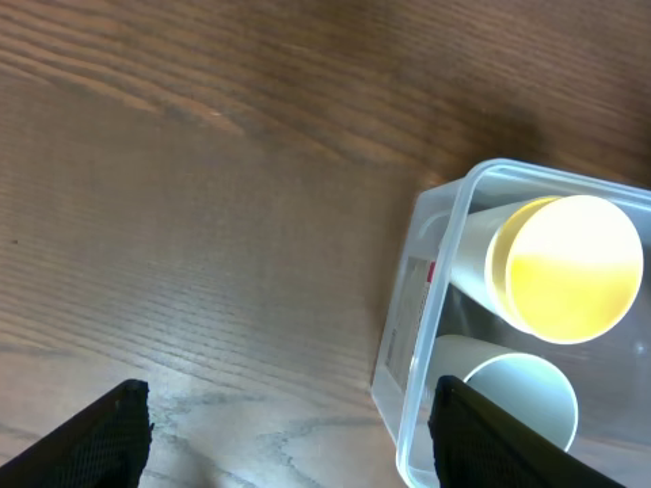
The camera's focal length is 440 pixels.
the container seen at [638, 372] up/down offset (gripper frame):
17 centimeters down
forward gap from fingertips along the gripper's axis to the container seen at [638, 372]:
20 centimeters
